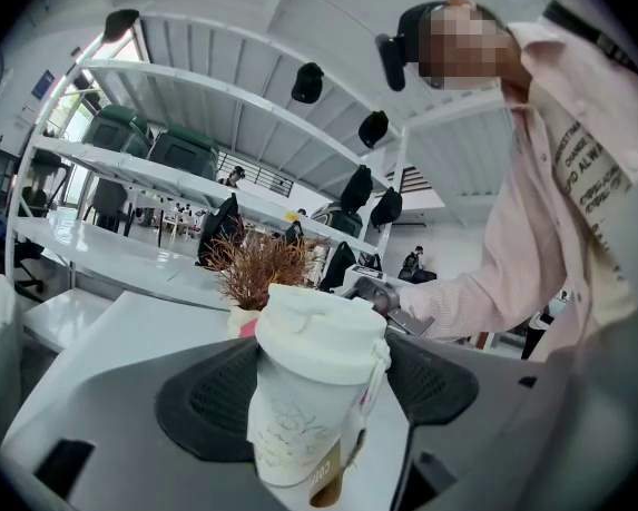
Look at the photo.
**Question:** Could you estimate how far the white lidded drink cup @ (311, 393) is from the camera in cm? Leave out the unit.
**Answer:** 6.3

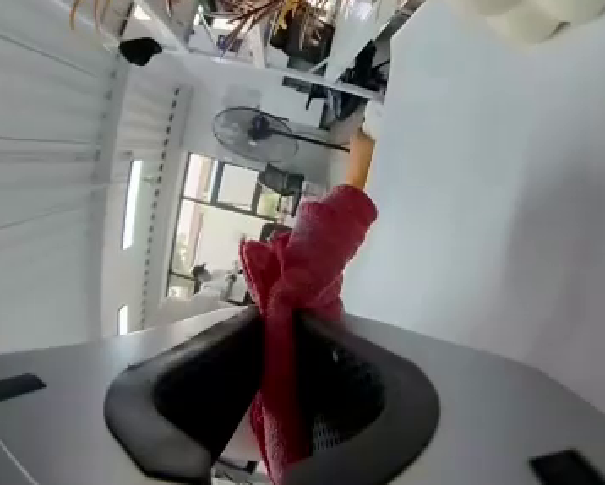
**Question:** Could you estimate how far the surface at (337, 321) is from the camera in cm? Leave out the unit.
**Answer:** 9.4

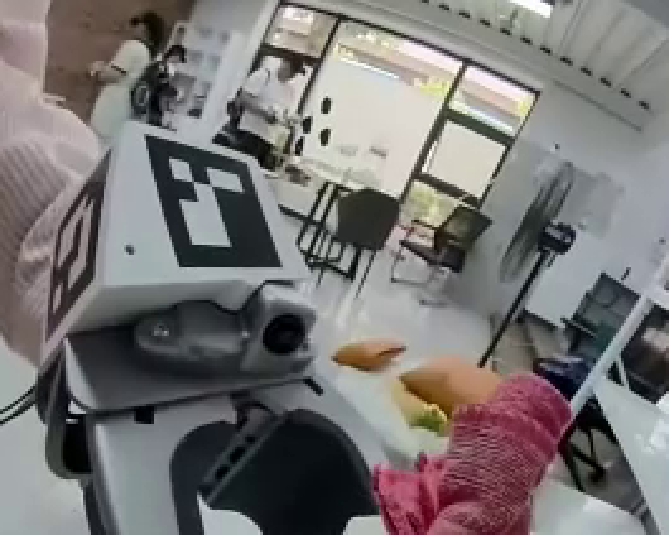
**Question:** Could you estimate how far the pink cloth @ (468, 498) is from the camera in cm? Leave out the unit.
**Answer:** 8.3

